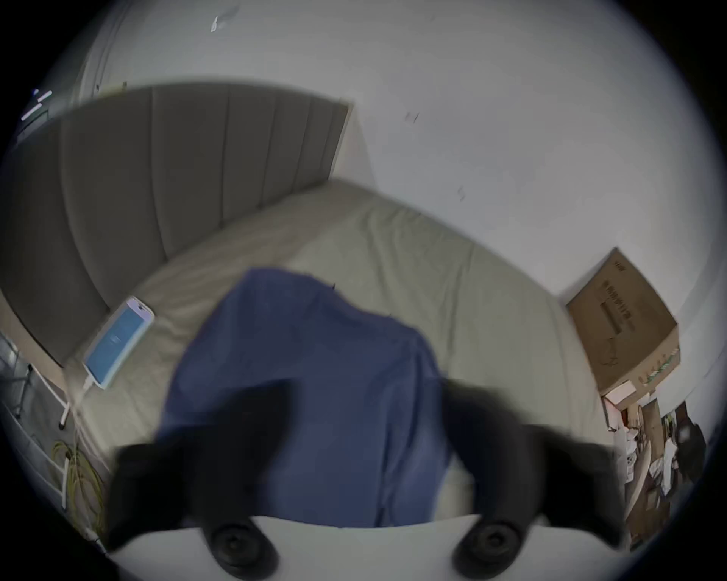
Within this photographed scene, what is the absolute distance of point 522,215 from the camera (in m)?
0.762

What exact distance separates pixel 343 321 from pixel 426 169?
0.801 meters

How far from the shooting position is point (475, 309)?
0.507 m

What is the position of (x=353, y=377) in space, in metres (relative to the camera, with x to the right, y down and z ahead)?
(-0.013, 0.115, 0.273)

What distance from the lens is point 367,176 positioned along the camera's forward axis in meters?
0.904

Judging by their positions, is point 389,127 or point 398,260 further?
point 389,127

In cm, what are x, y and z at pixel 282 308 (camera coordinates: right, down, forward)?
(-12.0, 2.6, 30.4)

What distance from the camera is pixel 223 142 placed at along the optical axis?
302 millimetres

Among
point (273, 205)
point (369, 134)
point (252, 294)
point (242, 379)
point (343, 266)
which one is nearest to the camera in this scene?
point (242, 379)

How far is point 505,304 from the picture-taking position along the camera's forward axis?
596 millimetres

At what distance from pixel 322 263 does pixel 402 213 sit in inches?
19.06

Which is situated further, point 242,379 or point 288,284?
point 288,284

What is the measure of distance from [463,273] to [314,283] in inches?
18.81

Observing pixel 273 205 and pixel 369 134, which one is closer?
pixel 273 205

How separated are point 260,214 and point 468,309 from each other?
57.2 cm

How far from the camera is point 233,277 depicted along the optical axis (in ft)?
1.068

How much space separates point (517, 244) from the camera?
85.1 cm

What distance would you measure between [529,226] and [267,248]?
105.2 centimetres

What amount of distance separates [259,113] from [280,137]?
11.5cm

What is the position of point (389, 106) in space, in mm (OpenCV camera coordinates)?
(108, -771, 674)

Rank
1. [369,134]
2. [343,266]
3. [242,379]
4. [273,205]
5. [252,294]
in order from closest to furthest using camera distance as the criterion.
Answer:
1. [242,379]
2. [252,294]
3. [343,266]
4. [273,205]
5. [369,134]

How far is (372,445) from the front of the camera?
0.213 meters

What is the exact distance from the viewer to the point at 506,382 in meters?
0.370
